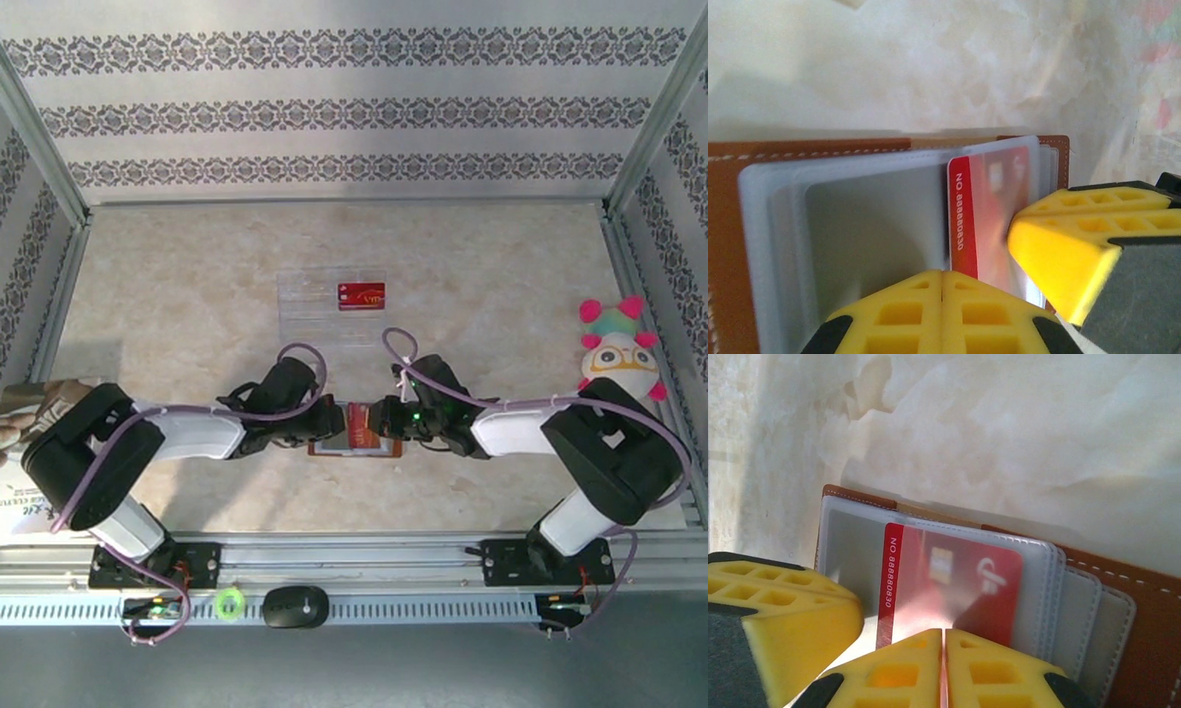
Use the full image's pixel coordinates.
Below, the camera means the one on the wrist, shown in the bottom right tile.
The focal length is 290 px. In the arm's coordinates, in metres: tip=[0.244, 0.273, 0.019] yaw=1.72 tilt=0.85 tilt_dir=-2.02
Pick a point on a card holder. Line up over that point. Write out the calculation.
Card holder: at (1143, 649)
Where the gripper would land: (965, 635)
Offset right in the image ≈ 0.051 m
Offset up in the image ≈ 0.010 m, ignoring height (the point only appears below the landing spot because of the viewpoint)
Image right, in the arm's axes = (cos(yaw), sin(yaw)) = (cos(1.72), sin(1.72)) = (-0.149, 0.989)
Image up, in the arm's axes = (-sin(yaw), cos(yaw)) = (-0.989, -0.149)
Move = offset right × image right + offset up × image up = 0.051 × (-0.149, 0.989) + 0.010 × (-0.989, -0.149) = (-0.017, 0.049) m
Goal = tip + move = (0.244, 0.273) + (-0.017, 0.049) = (0.227, 0.322) m
Distance to move = √((-0.017)² + 0.049²) = 0.052 m
Lined up already (within 0.02 m)? 0.052 ≥ 0.02, so no
